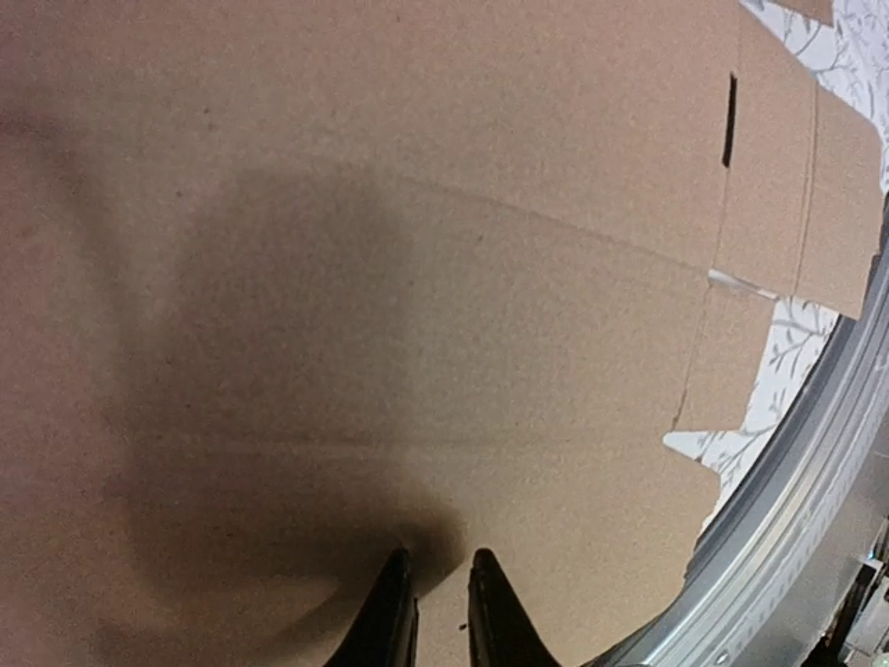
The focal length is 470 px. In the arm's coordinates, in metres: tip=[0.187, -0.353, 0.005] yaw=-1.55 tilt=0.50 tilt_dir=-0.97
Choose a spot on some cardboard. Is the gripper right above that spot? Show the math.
Cardboard: at (418, 278)
Where the gripper would land: (433, 559)
Gap right in the image: about -0.004 m
Gap up in the image: about 0.062 m
Image right, in the arm's axes = (cos(yaw), sin(yaw)) = (cos(-1.55), sin(-1.55)) = (0.021, -1.000)
Image up, in the arm's axes = (-sin(yaw), cos(yaw)) = (1.000, 0.021)
Move = gap right * image right + gap up * image up = -0.004 * (0.021, -1.000) + 0.062 * (1.000, 0.021) = (0.062, 0.005) m
New position = tip + move = (0.187, -0.353) + (0.062, 0.005) = (0.249, -0.348) m
Length of the move = sqrt(0.062^2 + 0.005^2) = 0.062 m
Lined up (within 0.02 m)? 0.062 >= 0.02, so no
